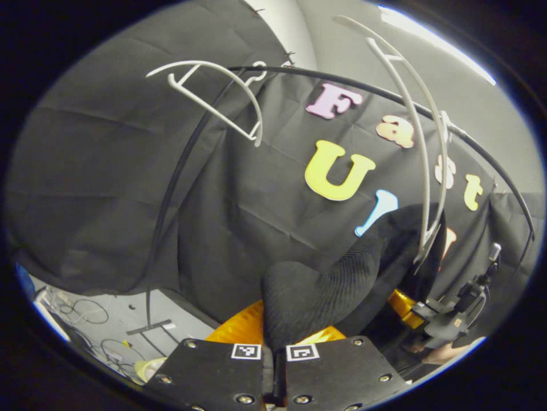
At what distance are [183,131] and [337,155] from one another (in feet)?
2.60

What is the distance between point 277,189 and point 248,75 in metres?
0.82

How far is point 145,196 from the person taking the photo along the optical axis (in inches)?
28.54

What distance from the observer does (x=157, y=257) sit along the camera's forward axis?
2.880 feet

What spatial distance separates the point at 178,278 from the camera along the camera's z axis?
1.04 m

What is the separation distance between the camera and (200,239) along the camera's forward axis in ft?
3.12

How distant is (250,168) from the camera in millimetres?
937

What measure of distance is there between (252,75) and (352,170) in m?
0.89

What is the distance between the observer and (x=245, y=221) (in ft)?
2.99

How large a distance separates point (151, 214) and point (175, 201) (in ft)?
0.51

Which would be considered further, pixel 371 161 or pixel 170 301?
pixel 170 301

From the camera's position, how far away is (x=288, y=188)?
0.91 m

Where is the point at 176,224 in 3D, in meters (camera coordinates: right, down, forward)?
(-0.562, 0.123, 0.941)

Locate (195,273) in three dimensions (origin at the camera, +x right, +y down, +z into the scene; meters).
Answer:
(-0.480, 0.467, 0.970)

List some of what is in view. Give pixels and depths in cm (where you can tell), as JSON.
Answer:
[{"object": "black rail", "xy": [313, 73], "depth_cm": 24.6}, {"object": "white hanger", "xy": [424, 148]}, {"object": "black ribbed garment", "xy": [320, 285]}]

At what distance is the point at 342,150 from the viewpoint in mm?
880
